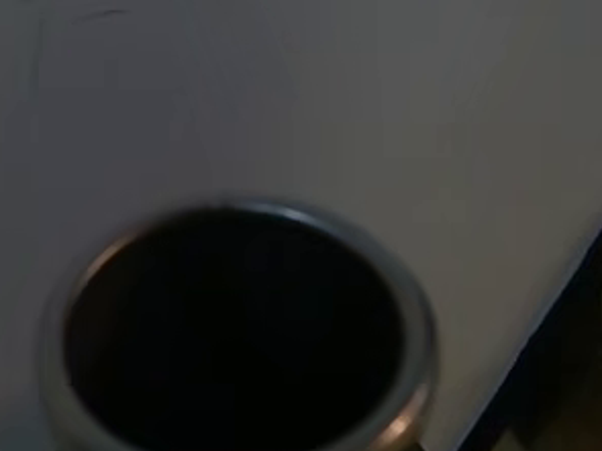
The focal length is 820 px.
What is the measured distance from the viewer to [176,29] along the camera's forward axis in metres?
0.192

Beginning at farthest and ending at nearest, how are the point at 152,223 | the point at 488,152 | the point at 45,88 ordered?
the point at 488,152 → the point at 45,88 → the point at 152,223

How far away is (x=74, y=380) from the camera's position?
75mm

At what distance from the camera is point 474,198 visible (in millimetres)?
328

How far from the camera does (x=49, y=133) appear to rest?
19.0 cm

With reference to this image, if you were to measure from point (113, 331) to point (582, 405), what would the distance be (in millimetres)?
819

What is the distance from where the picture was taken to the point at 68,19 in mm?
173

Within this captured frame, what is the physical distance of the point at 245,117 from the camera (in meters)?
0.225

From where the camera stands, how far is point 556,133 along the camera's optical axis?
32.6 cm

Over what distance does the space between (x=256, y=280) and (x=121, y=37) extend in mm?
118

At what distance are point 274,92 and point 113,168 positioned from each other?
4.9 centimetres

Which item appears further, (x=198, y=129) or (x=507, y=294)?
(x=507, y=294)

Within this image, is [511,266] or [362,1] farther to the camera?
[511,266]

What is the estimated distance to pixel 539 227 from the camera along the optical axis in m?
0.375

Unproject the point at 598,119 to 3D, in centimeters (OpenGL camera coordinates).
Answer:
(11.3, 4.1, -33.6)

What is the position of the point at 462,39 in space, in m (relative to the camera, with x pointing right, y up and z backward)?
(0.047, 0.056, -0.255)
